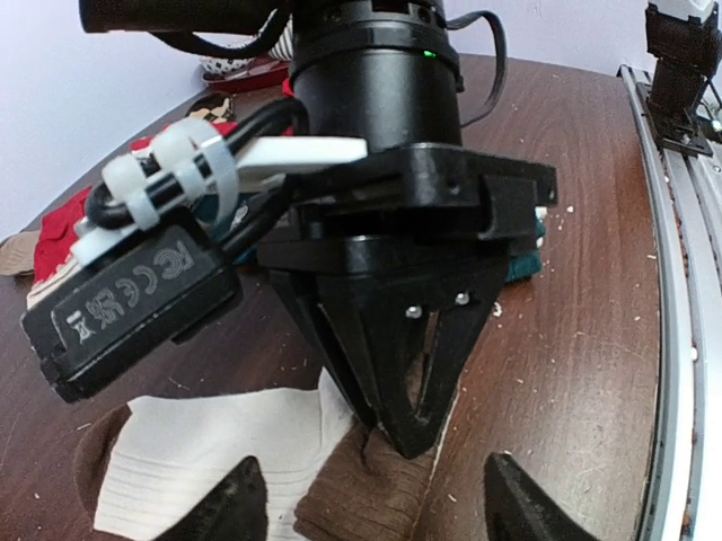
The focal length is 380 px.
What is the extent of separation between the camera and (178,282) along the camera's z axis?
0.073m

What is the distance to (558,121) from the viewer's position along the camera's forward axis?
13.33 inches

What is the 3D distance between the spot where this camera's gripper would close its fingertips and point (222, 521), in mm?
43

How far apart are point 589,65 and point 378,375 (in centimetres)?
67.6

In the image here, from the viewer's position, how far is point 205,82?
0.635 meters

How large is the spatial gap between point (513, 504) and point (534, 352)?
0.119m

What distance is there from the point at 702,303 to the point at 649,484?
0.399 ft

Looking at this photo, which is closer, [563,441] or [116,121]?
[563,441]

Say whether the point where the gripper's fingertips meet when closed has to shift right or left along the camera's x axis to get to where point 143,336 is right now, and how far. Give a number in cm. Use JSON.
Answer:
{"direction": "left", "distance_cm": 4.8}

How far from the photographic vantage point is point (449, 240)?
101mm

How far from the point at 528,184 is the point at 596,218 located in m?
0.189

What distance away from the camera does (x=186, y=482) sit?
0.151m

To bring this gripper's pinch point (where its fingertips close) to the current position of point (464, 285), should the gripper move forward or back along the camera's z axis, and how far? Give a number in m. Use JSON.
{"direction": "forward", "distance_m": 0.019}

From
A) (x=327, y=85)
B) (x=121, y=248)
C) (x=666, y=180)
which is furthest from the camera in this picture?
(x=666, y=180)

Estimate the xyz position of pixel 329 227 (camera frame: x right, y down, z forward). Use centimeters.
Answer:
(-1.2, -1.6, 10.7)

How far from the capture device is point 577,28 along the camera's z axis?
46.9 cm

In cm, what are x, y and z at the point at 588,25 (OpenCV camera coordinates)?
(35.8, -42.2, 45.6)

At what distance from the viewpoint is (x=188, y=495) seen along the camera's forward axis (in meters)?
0.147

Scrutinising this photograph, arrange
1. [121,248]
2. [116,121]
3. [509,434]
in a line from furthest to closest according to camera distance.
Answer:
[116,121], [509,434], [121,248]

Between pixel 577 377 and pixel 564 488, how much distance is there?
0.184ft

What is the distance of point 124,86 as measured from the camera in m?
0.489

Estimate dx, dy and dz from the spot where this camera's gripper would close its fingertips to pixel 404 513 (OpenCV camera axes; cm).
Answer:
(1.0, 2.6, 1.8)

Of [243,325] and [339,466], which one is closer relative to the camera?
[339,466]

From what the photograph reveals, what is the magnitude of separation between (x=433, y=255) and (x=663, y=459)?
0.150 metres

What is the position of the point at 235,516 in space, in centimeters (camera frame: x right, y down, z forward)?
(-3.1, 5.4, 7.2)

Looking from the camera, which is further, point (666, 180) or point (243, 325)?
point (666, 180)

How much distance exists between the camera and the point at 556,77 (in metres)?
0.433
